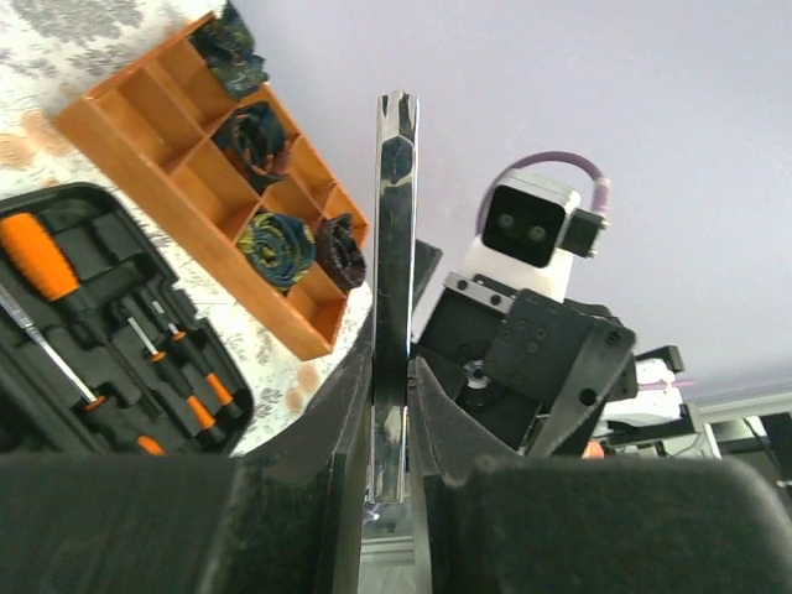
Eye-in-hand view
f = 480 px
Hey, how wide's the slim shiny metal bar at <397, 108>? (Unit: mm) Approximately 10 millimetres.
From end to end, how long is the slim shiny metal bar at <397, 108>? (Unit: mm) Roughly 112 millimetres.
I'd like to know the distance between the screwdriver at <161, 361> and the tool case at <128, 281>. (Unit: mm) Estimated: 75 millimetres.
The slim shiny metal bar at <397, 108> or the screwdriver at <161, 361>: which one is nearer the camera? Closer: the slim shiny metal bar
